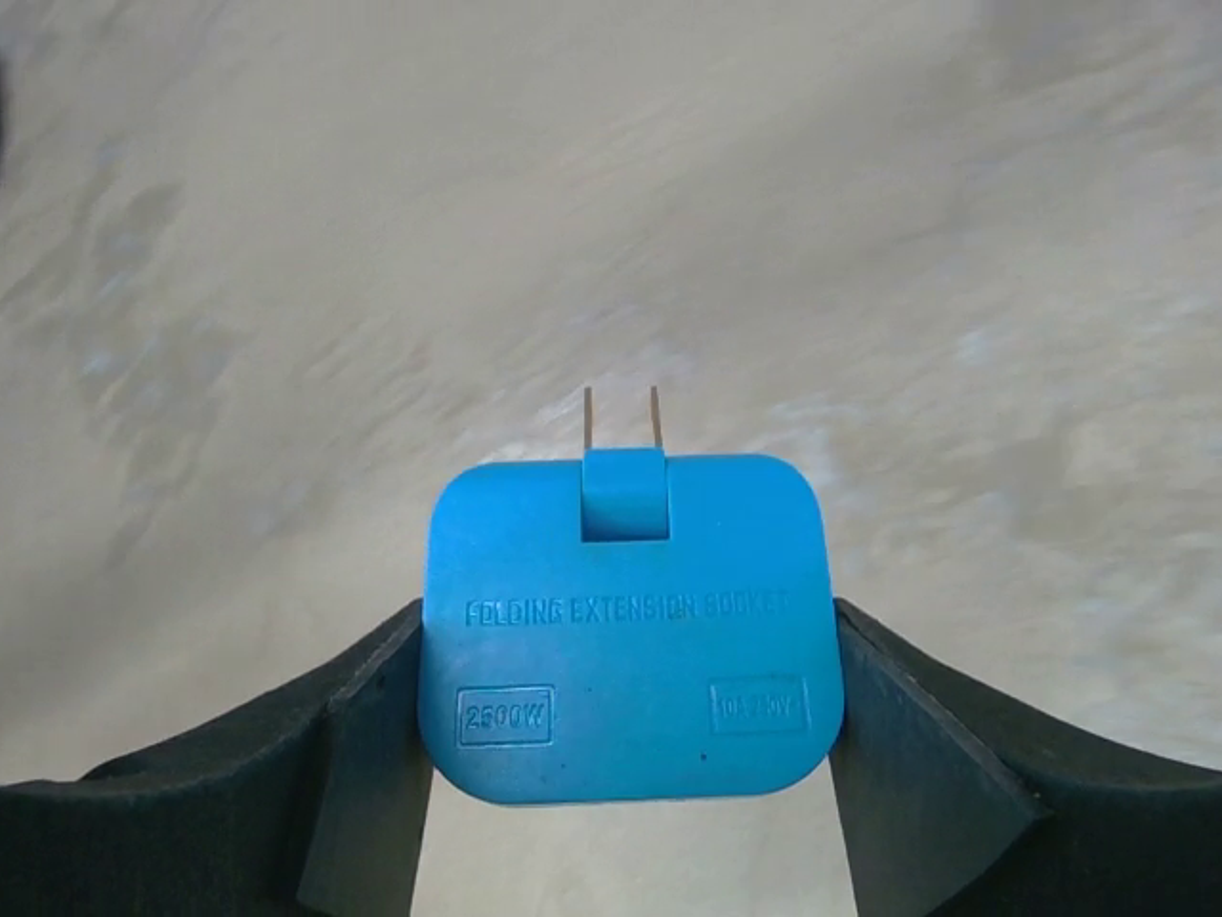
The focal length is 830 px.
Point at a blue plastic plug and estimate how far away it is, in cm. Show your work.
Position in the image: (632, 669)
Endpoints: (424, 602), (828, 587)
Size in the image = √((828 − 424)² + (602 − 587)²) = 404 px
Actual size ≈ 6.4 cm
Distance = focal length × actual size / size in the image = 830 × 6.4 / 404 = 13.1 cm
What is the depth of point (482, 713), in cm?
12.4
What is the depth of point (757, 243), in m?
0.26
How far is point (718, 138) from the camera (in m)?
0.27
